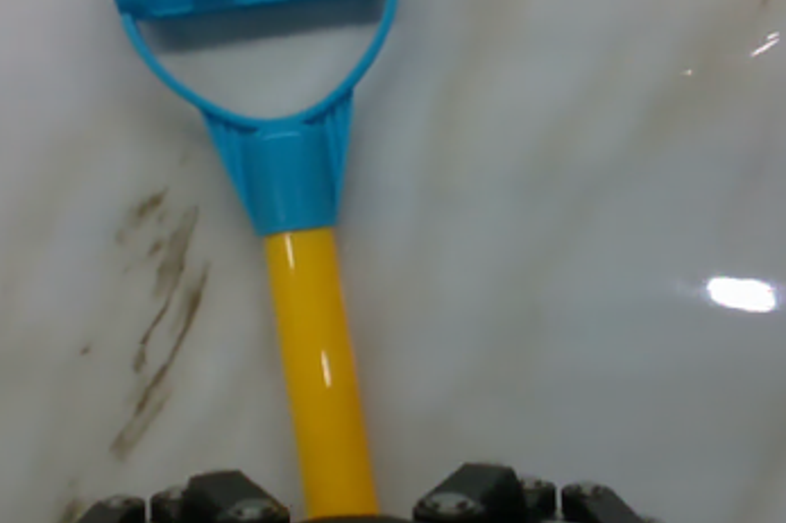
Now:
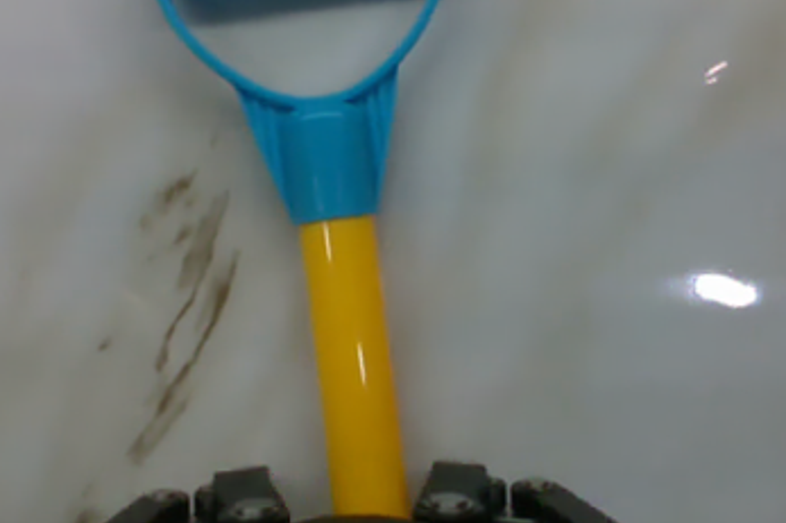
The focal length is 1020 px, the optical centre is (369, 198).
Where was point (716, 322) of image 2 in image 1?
[665, 320]
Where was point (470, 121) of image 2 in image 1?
[424, 136]
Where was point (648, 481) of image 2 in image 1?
[596, 471]
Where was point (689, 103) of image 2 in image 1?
[630, 116]
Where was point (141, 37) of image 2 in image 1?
[114, 63]
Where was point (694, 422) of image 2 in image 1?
[638, 415]
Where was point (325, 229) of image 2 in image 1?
[287, 240]
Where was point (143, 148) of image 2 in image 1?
[118, 167]
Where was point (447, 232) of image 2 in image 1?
[404, 240]
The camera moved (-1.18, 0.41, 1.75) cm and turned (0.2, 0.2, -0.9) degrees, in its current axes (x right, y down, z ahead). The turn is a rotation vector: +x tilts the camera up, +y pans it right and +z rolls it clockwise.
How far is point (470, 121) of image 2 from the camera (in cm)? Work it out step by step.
Same point in image 1: (424, 136)
Lens distortion: small
With the camera's turn undone = (424, 136) rotated by (-0.2, -0.2, 0.9) degrees = (421, 140)
Shift in x = 421 - 470 = -49 px
Pixels from centre = 421 - 369 = 52 px
Depth = (focal length × move right - pixels from centre × move ahead) / shift = (1020 × (-1.18) - 52 × 1.75) / (-49) = (-1203.6 - 91) / (-49) = -1294.6 / (-49) = 26.4 cm
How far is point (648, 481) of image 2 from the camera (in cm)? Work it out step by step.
Same point in image 1: (596, 471)
Lens distortion: small
With the camera's turn undone = (596, 471) rotated by (-0.2, -0.2, 0.9) degrees = (588, 478)
Shift in x = 588 - 648 = -60 px
Pixels from centre = 588 - 369 = 219 px
Depth = (focal length × move right - pixels from centre × move ahead) / shift = (1020 × (-1.18) - 219 × 1.75) / (-60) = (-1203.6 - 383.25) / (-60) = -1586.85 / (-60) = 26.4 cm
